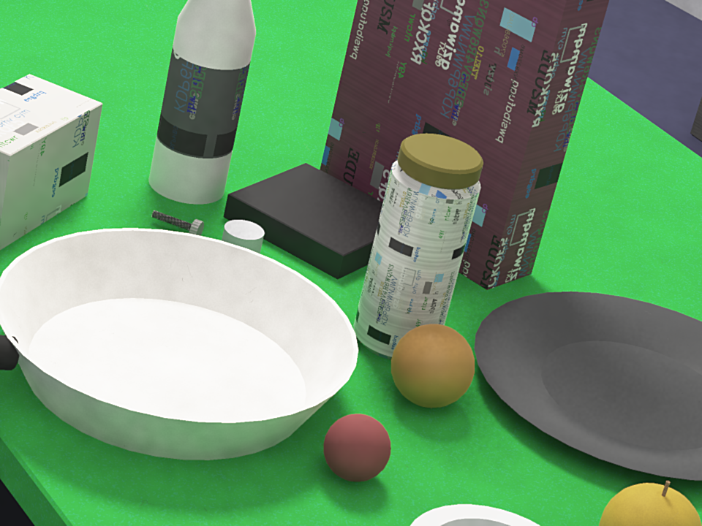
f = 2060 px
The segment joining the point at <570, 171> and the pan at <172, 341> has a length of 1.7 ft.
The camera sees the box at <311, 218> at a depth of 5.1 ft.
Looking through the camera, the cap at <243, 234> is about 5.0 ft away.
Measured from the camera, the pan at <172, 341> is 4.6 ft away.
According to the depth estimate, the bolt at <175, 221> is 5.1 ft from the camera.
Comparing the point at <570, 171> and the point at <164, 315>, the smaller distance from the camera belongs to the point at <164, 315>.
